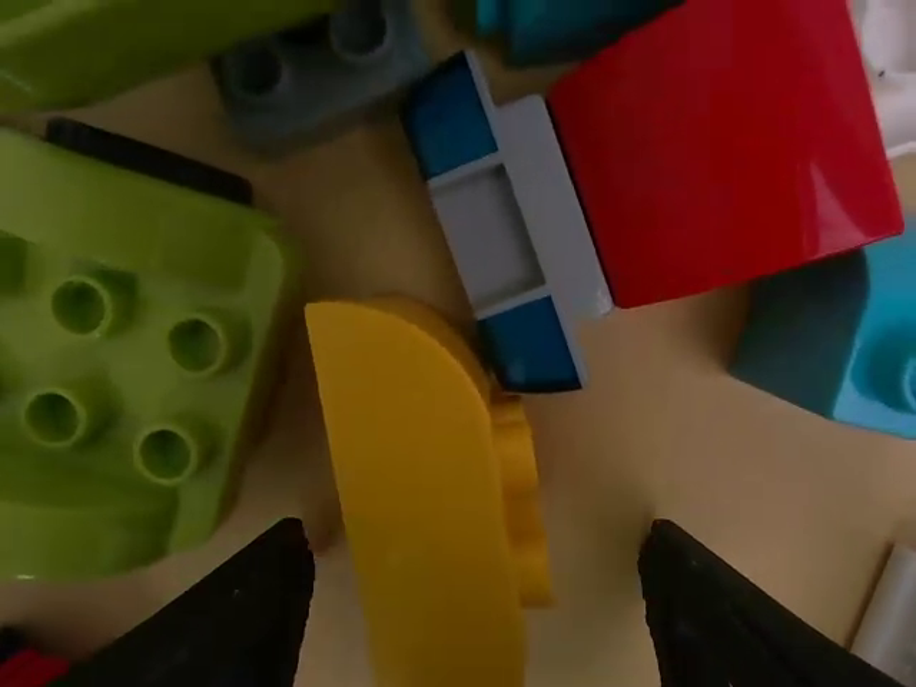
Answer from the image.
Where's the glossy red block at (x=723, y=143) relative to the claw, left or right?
right
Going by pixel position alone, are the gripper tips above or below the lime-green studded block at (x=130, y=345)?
below
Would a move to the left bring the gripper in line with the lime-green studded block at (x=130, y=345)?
yes
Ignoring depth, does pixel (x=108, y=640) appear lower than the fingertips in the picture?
yes
